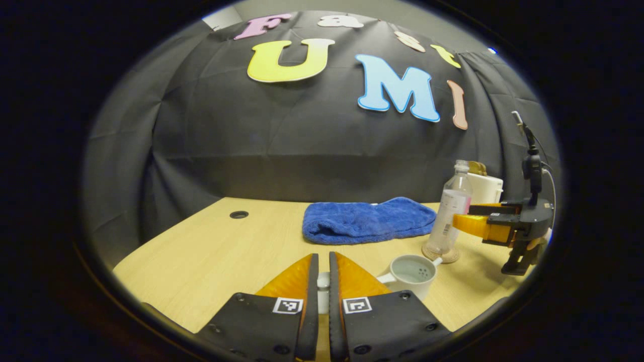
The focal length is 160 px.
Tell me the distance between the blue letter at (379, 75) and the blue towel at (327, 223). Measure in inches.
~25.7 inches
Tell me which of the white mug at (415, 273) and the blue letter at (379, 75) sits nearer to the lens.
The white mug is nearer.
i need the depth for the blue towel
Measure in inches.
That's 13.5 inches.
